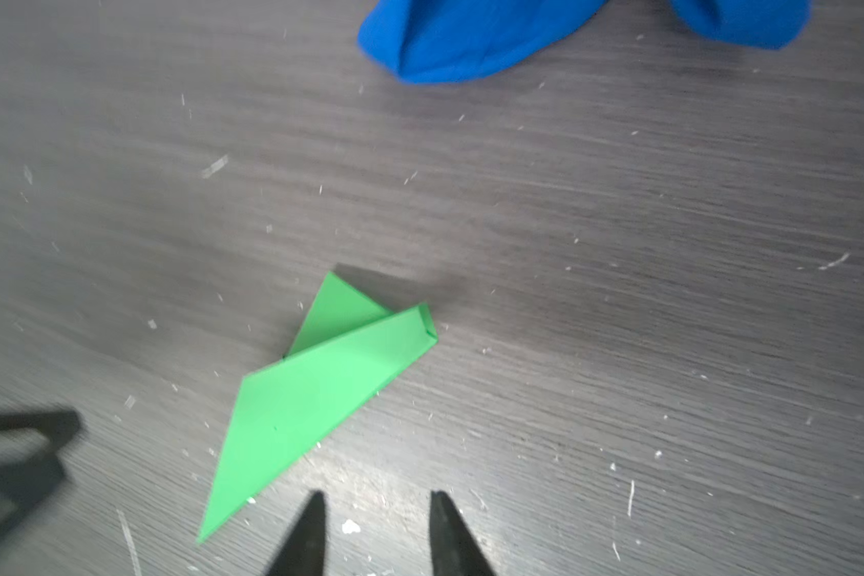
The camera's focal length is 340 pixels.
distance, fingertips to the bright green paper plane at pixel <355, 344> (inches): 3.4
